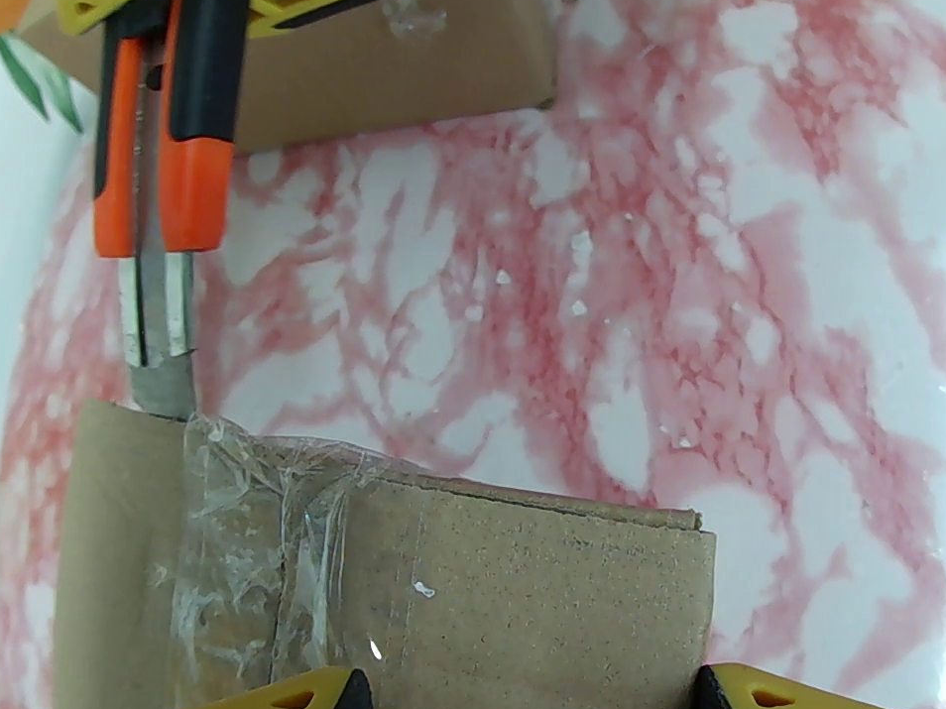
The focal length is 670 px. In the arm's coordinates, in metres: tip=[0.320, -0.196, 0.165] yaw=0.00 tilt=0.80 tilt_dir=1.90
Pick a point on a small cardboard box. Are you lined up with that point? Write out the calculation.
Small cardboard box: pixel (467, 43)
Where the gripper would land if it went straight down: (493, 678)
Gap right in the image ≈ -0.047 m
Gap up in the image ≈ 0.222 m
Image right, in the arm's axes = (cos(yaw), sin(yaw)) = (cos(0.00), sin(0.00)) = (1.000, 0.000)
Image up, in the arm's axes = (-sin(yaw), cos(yaw)) = (0.000, 1.000)
Move = gap right * image right + gap up * image up = -0.047 * (1.000, 0.000) + 0.222 * (0.000, 1.000) = (-0.047, 0.222) m
Goal = tip + move = (0.320, -0.196) + (-0.047, 0.222) = (0.273, 0.026) m
Distance to move = sqrt((-0.047)^2 + 0.222^2) = 0.227 m
Lined up (within 0.02 m)? 0.227 >= 0.02, so no
